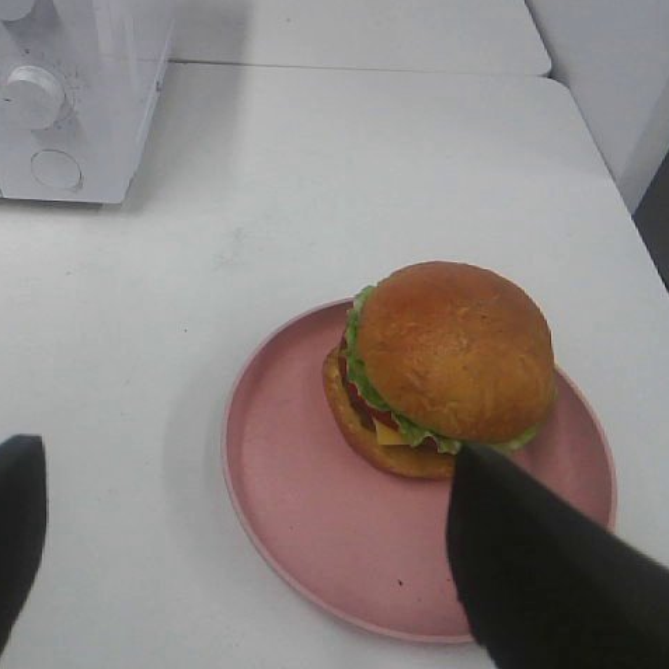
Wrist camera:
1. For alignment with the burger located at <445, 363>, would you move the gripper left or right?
right
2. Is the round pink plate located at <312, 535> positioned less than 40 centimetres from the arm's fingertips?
yes
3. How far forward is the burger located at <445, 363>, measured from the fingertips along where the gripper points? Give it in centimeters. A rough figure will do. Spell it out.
eighteen centimetres
